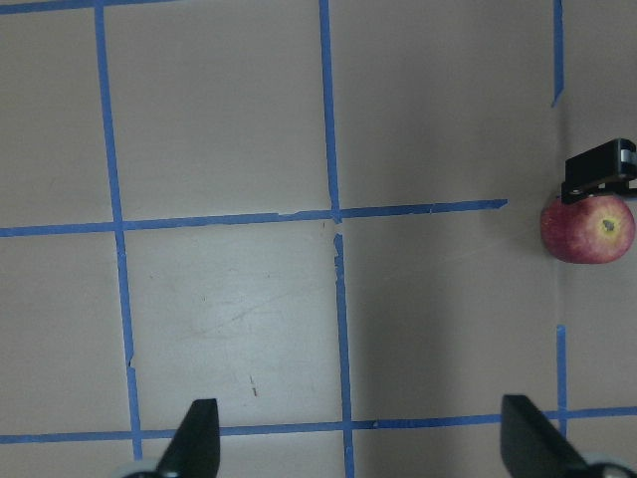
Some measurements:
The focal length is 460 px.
Operator: would 100 mm of forward travel leave the gripper short of the apple at pixel [589, 231]
(yes/no)
Robot: Yes
Operator: to point at the apple at pixel [589, 231] how must the gripper move in left right and up down
Roughly is fine.
Robot: Adjust 239 mm to the right and 35 mm up.
